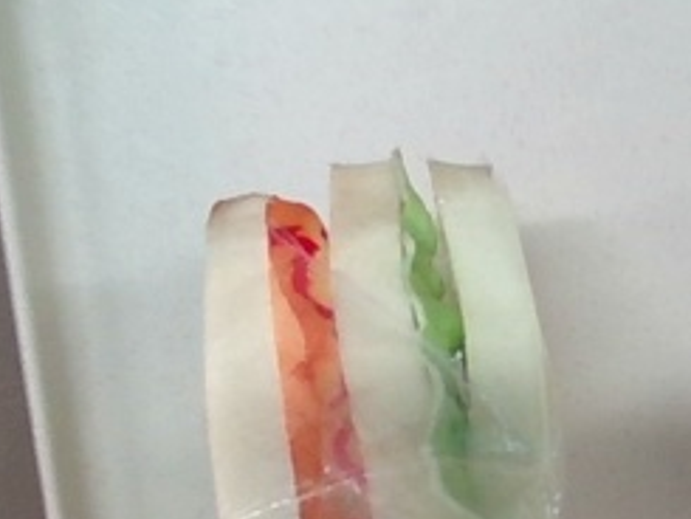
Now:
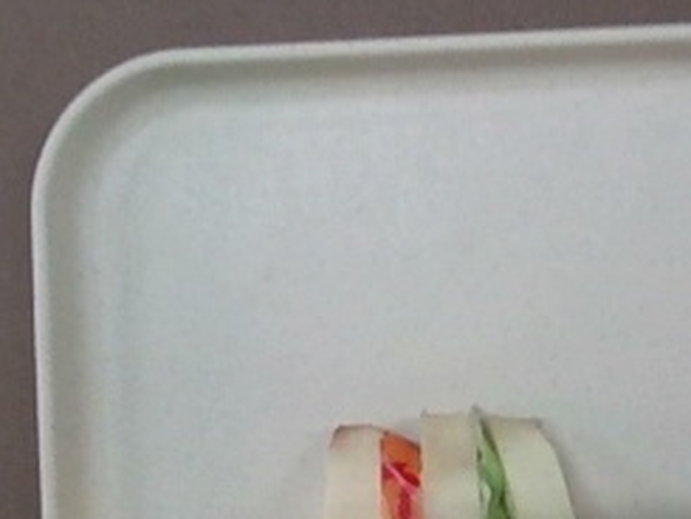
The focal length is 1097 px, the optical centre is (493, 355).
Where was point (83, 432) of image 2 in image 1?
[47, 234]
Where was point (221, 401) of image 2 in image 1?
[185, 192]
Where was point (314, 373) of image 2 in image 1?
[277, 155]
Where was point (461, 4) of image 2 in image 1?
out of view
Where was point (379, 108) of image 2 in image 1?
out of view
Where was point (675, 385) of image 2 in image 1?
[638, 137]
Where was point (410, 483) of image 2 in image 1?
moved
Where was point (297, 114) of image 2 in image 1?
out of view
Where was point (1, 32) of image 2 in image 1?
out of view
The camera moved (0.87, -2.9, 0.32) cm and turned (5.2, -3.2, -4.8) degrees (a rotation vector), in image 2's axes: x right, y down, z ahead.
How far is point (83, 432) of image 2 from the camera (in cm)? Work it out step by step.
Match in image 1: (47, 234)
Lens distortion: small
With the camera's turn undone = (47, 234) rotated by (-5.2, 3.2, 4.8) degrees = (127, 302)
Disparity in y = 302 − 432 = -130 px
Pixels from centre = 302 − 355 = -53 px
Depth = (focal length × move down − pixels from centre × move ahead) ÷ disparity = (1097 × (-2.9) − (-53) × 0.32) ÷ (-130) = (-3181.3 − (-16.96)) ÷ (-130) = -3164.34 ÷ (-130) = 24.3 cm
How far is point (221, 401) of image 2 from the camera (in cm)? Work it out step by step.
Match in image 1: (185, 192)
Lens distortion: small
With the camera's turn undone = (185, 192) rotated by (-5.2, 3.2, 4.8) degrees = (263, 272)
Disparity in y = 272 − 401 = -129 px
Pixels from centre = 272 − 355 = -83 px
Depth = (focal length × move down − pixels from centre × move ahead) ÷ disparity = (1097 × (-2.9) − (-83) × 0.32) ÷ (-129) = (-3181.3 − (-26.56)) ÷ (-129) = -3154.74 ÷ (-129) = 24.5 cm
